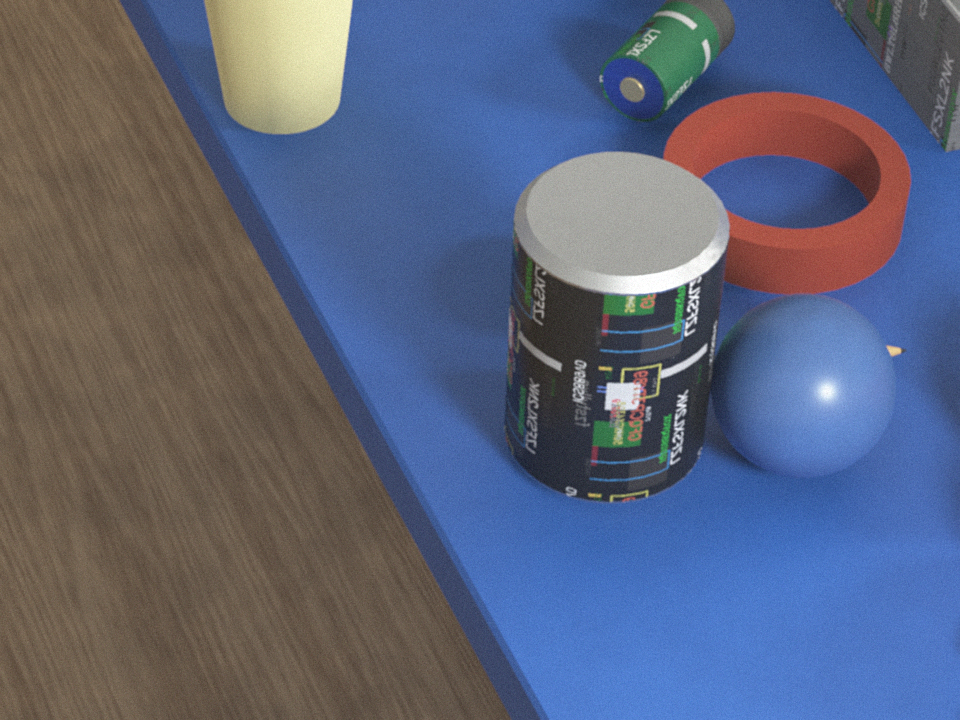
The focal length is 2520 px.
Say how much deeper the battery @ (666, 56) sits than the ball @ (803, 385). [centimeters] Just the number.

18.0

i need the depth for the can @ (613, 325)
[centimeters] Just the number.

84.7

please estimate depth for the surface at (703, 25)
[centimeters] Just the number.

107.7

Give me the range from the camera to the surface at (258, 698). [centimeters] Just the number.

170.2

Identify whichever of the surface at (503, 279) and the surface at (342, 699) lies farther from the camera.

surface at (342, 699)

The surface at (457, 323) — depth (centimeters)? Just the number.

98.1

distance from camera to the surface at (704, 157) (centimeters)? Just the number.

104.2

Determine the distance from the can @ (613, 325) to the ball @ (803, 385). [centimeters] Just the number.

7.8

